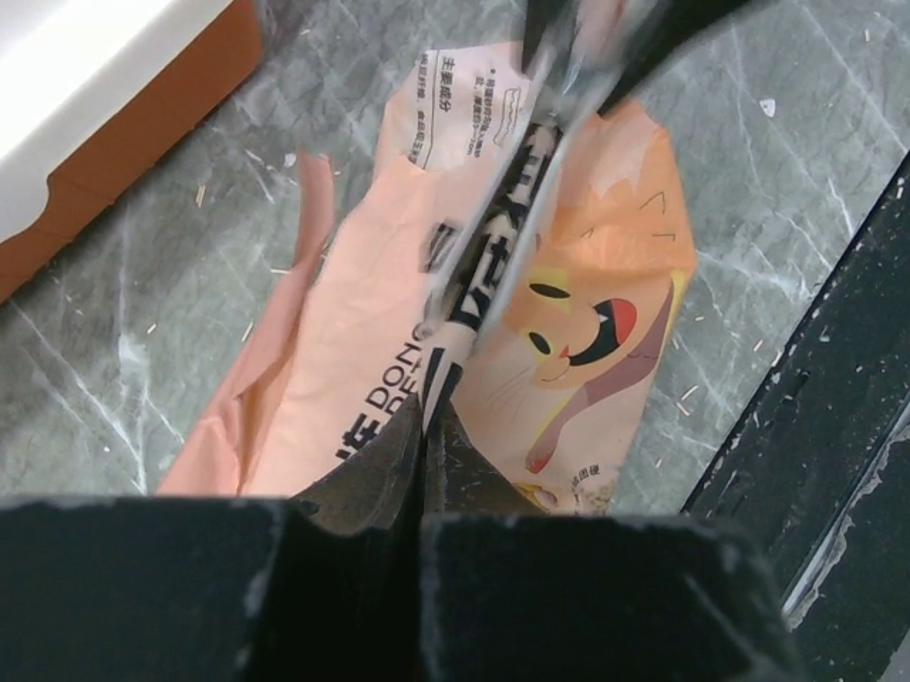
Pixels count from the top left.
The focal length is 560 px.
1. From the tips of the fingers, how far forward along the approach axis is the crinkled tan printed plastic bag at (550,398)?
0.023m
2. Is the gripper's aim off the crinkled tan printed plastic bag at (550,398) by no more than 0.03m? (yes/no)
no
